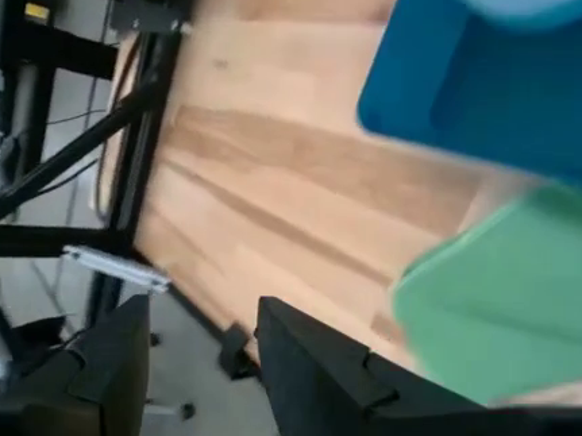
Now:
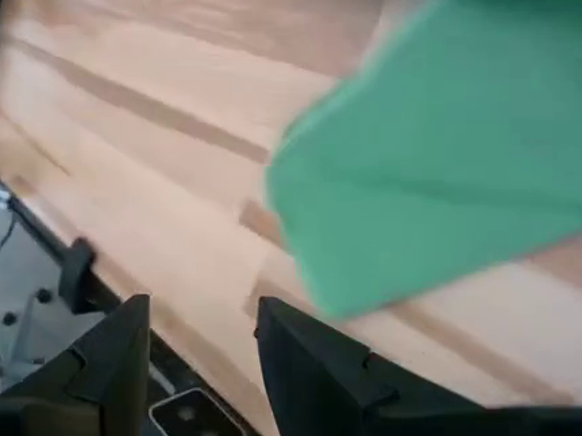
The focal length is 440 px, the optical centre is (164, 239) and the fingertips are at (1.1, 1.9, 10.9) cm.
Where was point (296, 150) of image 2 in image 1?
[414, 284]
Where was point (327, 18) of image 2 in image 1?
[433, 193]
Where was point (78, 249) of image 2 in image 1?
[234, 331]
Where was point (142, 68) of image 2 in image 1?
[285, 203]
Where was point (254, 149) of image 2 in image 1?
[380, 276]
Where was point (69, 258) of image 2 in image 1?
[228, 338]
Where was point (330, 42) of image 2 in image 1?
[435, 210]
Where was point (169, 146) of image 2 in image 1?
[310, 263]
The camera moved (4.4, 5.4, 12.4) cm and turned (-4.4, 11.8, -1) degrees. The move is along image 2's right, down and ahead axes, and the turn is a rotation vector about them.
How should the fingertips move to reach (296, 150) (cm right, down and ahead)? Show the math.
Match in image 1: (414, 284)
Lens distortion: small
Corrected for the turn = (414, 284) rotated by (4.4, -11.8, 1) degrees = (304, 251)
Disparity in y = 251 - 150 = 101 px
Pixels from centre = 251 - 239 = 12 px
Depth = (focal length · move down - pixels from centre · move ahead) / disparity = (440 · 5.4 - 12 · 12.4) / 101 = (2376 - 148.8) / 101 = 2227.2 / 101 = 22.1 cm
Right of the camera = (x - centre x) · depth / focal length = (296 - 164) · 22.1 / 440 = 6.6 cm
Down from the camera = (y - centre y) · depth / focal length = (150 - 239) · 22.1 / 440 = -4.5 cm
From the fingertips = (right, down, depth) - fingertips = (6.6, -4.5, 22.1) - (1.1, 1.9, 10.9) = (5.5, -6.4, 11.2) cm
Between the fingers? no
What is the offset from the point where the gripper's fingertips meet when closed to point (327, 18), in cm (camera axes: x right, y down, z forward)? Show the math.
Match in image 1: (433, 193)
Lens distortion: small
Corrected for the turn = (433, 193) rotated by (4.4, -11.8, 1) degrees = (324, 168)
Disparity in y = 168 - 18 = 150 px
Pixels from centre = 168 - 239 = -71 px
Depth = (focal length · move down - pixels from centre · move ahead) / disparity = (440 · 5.4 - (-71) · 12.4) / 150 = (2376 - (-880.4)) / 150 = 3256.4 / 150 = 21.7 cm
Right of the camera = (x - centre x) · depth / focal length = (327 - 164) · 21.7 / 440 = 8.0 cm
Down from the camera = (y - centre y) · depth / focal length = (18 - 239) · 21.7 / 440 = -10.9 cm
From the fingertips = (right, down, depth) - fingertips = (8.0, -10.9, 21.7) - (1.1, 1.9, 10.9) = (6.9, -12.8, 10.8) cm
Between the fingers? no
